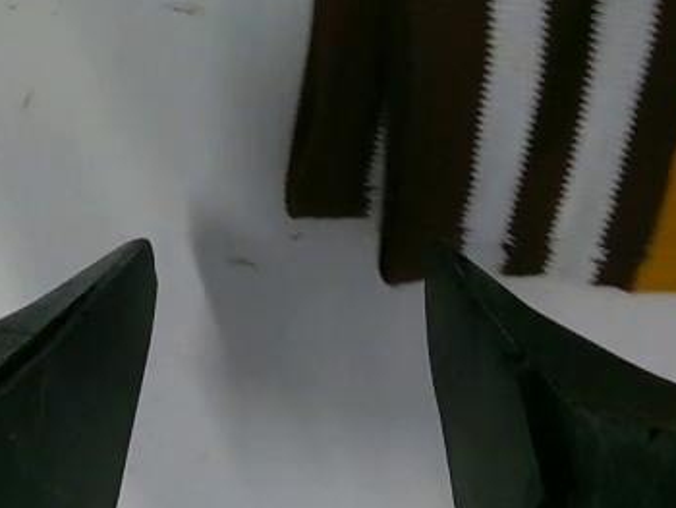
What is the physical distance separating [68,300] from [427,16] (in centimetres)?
8.0

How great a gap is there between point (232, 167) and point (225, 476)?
3.61 inches

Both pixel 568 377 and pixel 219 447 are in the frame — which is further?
pixel 219 447

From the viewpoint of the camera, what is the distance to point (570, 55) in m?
0.142

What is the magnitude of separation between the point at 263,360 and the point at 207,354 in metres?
0.014

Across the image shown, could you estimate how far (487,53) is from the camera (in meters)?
0.143

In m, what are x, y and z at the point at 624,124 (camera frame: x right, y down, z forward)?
(0.057, -0.026, 0.150)

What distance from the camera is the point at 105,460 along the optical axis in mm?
118

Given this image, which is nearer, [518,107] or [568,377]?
[568,377]

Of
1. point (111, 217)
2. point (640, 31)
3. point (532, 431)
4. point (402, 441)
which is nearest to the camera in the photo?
point (532, 431)

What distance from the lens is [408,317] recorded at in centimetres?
18.4

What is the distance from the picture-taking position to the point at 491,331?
3.91 inches

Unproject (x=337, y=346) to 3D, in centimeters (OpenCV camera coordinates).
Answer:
(0.0, 2.2, 18.8)

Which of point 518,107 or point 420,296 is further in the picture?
point 420,296

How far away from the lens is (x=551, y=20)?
0.140m

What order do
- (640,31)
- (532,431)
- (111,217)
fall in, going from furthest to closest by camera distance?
(111,217) → (640,31) → (532,431)

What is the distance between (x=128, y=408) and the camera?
5.16 inches

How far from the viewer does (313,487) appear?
0.698 feet

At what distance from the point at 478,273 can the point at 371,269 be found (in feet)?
0.173

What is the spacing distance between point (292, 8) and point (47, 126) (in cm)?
5.9

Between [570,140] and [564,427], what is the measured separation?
0.312ft

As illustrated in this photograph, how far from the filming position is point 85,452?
0.109m

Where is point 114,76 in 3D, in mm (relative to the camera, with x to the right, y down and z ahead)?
(-46, -37, 153)
